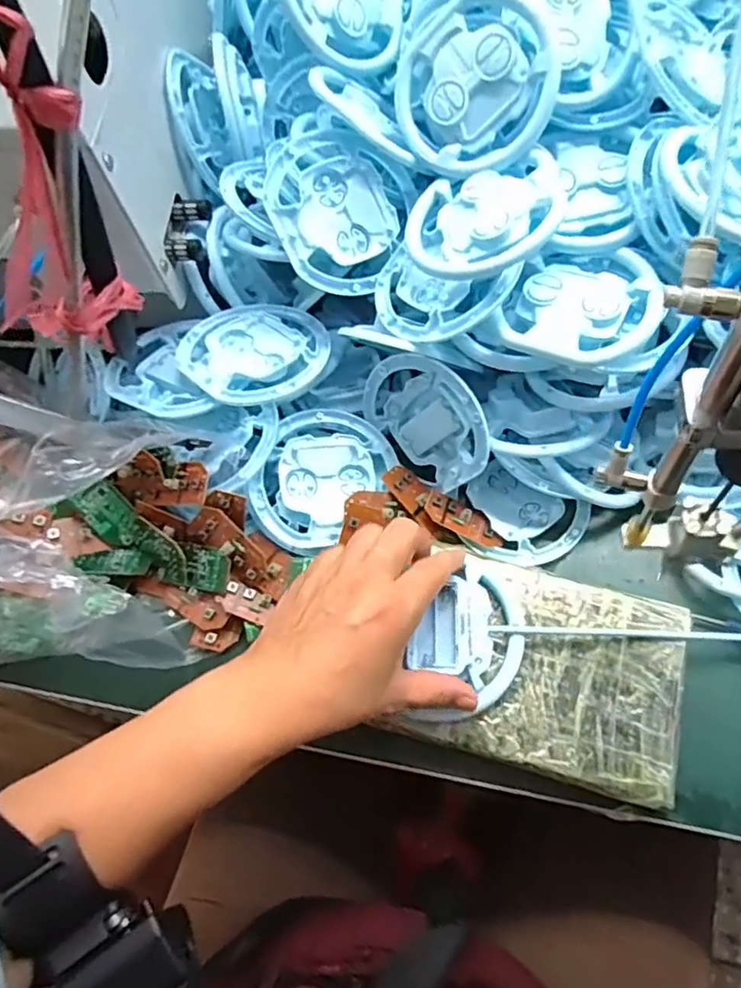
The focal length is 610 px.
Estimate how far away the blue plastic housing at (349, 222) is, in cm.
41.8
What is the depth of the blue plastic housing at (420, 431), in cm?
42.8
